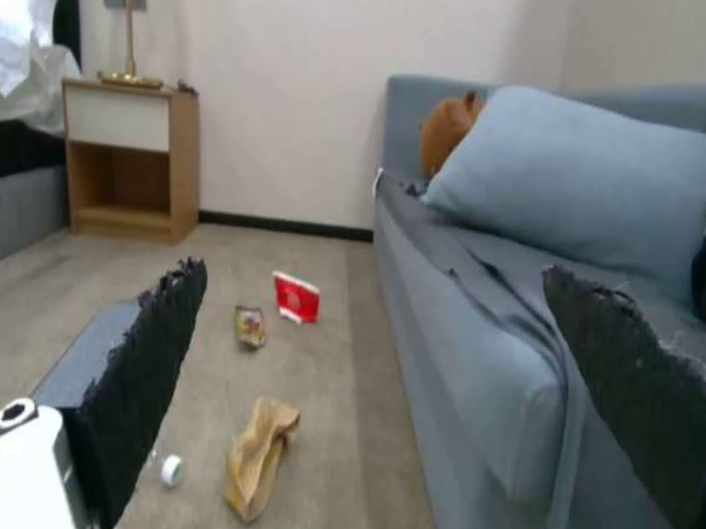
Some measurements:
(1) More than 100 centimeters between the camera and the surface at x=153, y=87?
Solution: yep
